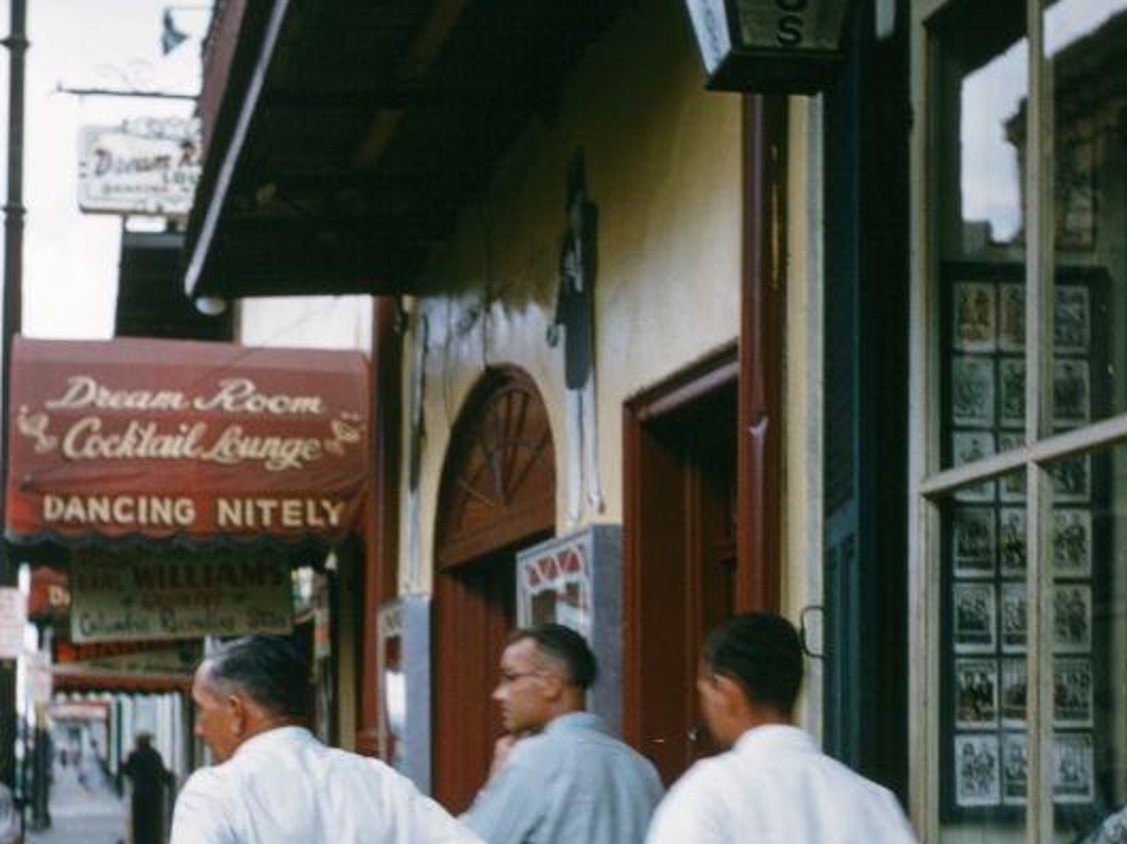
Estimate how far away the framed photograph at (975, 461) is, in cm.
475.8
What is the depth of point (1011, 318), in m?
4.635
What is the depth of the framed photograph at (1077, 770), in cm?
434.8
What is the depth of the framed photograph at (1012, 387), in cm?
469.1
